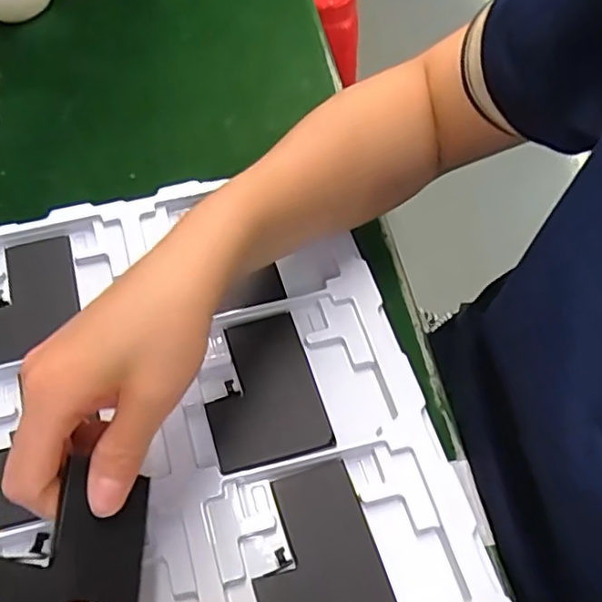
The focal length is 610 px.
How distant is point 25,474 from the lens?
0.760ft

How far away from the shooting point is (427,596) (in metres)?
0.306

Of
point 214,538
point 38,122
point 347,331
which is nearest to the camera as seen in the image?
point 214,538

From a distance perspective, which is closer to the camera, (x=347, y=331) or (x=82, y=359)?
(x=82, y=359)

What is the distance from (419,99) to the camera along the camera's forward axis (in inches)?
15.48

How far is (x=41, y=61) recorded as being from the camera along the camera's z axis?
52.7cm

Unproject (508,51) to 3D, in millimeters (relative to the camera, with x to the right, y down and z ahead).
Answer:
(103, -124, 335)

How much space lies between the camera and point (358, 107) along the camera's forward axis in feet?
1.229

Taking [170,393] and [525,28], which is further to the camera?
[525,28]

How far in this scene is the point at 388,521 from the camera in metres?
0.325

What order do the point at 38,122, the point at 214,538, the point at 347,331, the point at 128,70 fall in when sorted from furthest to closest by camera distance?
the point at 128,70 > the point at 38,122 > the point at 347,331 > the point at 214,538

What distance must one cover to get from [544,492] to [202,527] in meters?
0.172

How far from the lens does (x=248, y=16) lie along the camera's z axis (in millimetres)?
590

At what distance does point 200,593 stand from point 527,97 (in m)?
0.301

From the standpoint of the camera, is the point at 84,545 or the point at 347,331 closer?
the point at 84,545

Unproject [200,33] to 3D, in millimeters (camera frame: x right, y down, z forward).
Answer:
(-93, -241, 576)

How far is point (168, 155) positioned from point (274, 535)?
1.116 ft

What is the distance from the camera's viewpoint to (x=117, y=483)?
0.248 m

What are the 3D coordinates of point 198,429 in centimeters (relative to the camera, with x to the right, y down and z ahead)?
(-5.8, 7.3, 33.9)

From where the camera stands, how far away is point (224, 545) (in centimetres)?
30.8

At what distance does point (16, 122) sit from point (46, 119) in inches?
0.92

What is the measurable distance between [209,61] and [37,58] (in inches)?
5.80

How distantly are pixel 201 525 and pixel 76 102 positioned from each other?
0.372 m
